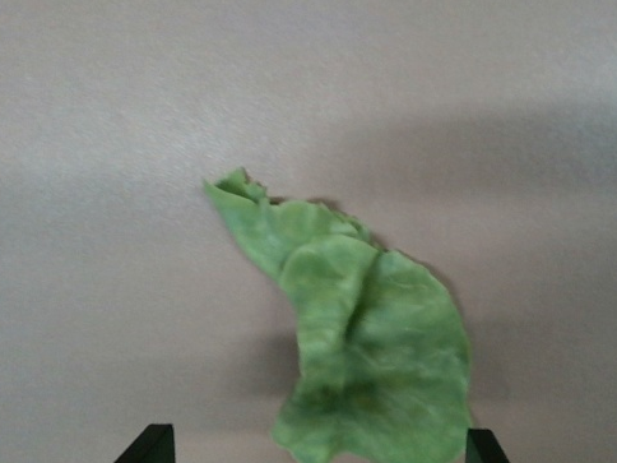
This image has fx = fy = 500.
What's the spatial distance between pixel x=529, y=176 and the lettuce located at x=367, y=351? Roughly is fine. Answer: approximately 9 cm
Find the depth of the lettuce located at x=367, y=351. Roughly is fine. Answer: approximately 19 cm
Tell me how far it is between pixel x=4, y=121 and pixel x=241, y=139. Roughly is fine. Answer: approximately 10 cm
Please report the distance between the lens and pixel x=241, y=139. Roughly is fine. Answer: approximately 20 cm
